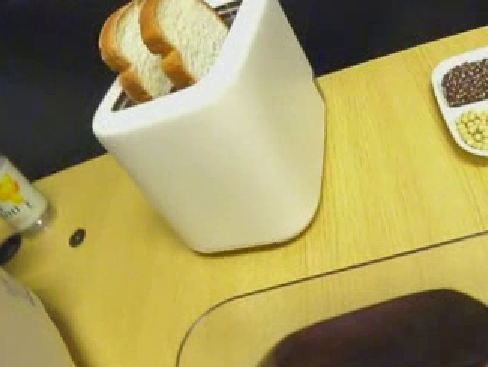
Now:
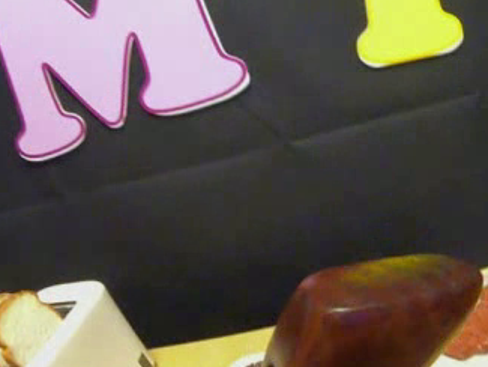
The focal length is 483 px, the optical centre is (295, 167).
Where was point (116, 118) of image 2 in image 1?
out of view
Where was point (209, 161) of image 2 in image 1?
out of view
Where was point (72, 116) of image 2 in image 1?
out of view
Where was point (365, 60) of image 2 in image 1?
out of view
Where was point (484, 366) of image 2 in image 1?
out of view
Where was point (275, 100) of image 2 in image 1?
out of view
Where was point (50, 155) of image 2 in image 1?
out of view
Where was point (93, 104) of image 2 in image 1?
out of view
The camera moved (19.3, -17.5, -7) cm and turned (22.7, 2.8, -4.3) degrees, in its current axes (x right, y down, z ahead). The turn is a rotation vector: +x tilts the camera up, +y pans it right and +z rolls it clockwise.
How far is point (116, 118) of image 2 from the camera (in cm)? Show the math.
Same point in image 1: out of view, so can't triangulate
Depth by eye: about 62.2 cm
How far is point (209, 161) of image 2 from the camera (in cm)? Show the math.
Same point in image 1: out of view, so can't triangulate
Depth by eye: about 65.1 cm
